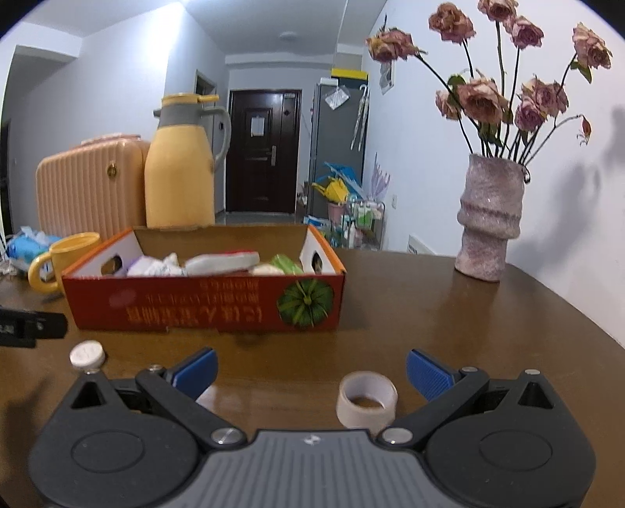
Operator: dist the red cardboard box at <203, 301> to the white round cap at <87, 354> in cm?
Robot: 14.2cm
Operator: Quick one: depth of the spot at pixel <131, 91> in cm?
Robot: 199.8cm
Operator: How long would a straight line from the spot at pixel <131, 91> to the spot at pixel <217, 248> be in cm?
Robot: 289.3cm
Operator: Less than 60cm from the camera: is that where the red cardboard box at <203, 301> is? Answer yes or no.
Robot: yes
Operator: Depth check: is the spot at pixel <217, 248> in front of the white round cap at <87, 354> from the camera's point of view? Answer yes or no.
Robot: no
Operator: Does the spot at pixel <124, 478> sit beyond the 8.7cm mark from the camera? Answer yes or no.
Robot: no
Operator: the depth at the spot at pixel <491, 71> in cm?
Robot: 64.1cm
Operator: For the spot at pixel <268, 368> and the spot at pixel <434, 202>, which is farther from the camera?
Robot: the spot at pixel <434, 202>
